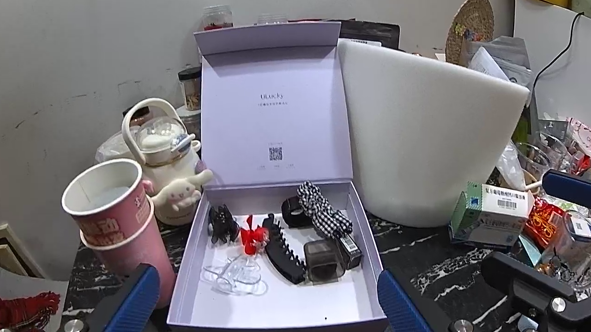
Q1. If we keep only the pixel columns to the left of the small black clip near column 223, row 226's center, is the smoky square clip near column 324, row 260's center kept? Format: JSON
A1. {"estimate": "no"}

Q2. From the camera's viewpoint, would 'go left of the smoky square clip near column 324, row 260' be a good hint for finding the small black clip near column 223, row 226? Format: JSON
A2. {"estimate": "yes"}

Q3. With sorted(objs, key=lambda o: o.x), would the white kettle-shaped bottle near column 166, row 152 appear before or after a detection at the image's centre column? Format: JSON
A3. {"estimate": "before"}

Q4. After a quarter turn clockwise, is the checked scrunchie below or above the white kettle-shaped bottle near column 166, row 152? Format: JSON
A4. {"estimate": "below"}

